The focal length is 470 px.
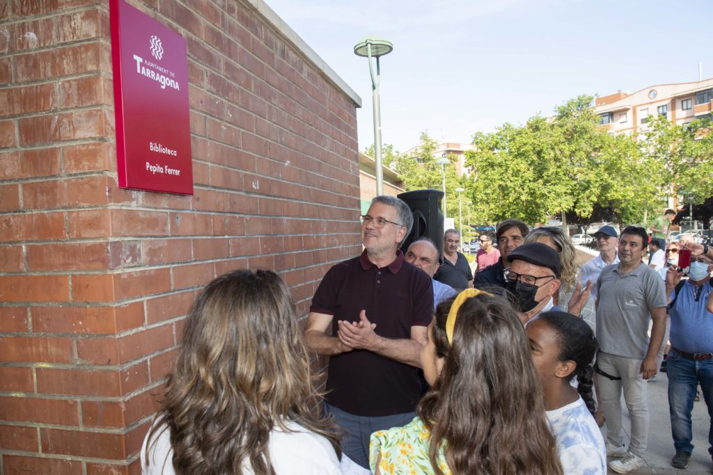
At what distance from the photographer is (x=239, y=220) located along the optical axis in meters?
2.53

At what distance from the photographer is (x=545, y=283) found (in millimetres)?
2943

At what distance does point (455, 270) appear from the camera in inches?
214

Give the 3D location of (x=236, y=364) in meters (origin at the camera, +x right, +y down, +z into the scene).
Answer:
(-0.35, 0.37, 1.40)

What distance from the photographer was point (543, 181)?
2852 cm

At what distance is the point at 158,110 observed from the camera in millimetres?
1894

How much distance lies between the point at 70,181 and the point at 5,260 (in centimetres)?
40

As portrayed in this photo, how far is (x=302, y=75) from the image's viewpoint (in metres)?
3.57

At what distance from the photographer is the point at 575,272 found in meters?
4.46

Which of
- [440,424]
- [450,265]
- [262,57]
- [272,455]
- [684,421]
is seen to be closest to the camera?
[272,455]

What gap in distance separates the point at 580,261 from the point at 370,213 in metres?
14.0

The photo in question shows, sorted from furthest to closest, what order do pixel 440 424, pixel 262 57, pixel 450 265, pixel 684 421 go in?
pixel 450 265 → pixel 684 421 → pixel 262 57 → pixel 440 424

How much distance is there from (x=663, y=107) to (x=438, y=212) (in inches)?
2408

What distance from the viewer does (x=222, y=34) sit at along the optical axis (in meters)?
2.48

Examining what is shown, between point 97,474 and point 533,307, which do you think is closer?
point 97,474

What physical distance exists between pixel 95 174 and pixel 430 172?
34.8 meters

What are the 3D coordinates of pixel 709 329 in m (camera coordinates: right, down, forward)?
(3.13, 0.82, 4.21)

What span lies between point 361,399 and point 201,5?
2.30 m

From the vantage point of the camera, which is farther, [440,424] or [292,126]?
[292,126]

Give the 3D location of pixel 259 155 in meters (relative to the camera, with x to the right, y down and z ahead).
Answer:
(-0.57, -0.48, 2.78)

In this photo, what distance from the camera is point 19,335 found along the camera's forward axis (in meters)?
1.73

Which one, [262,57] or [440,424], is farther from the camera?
[262,57]

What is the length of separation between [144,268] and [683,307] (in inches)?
186
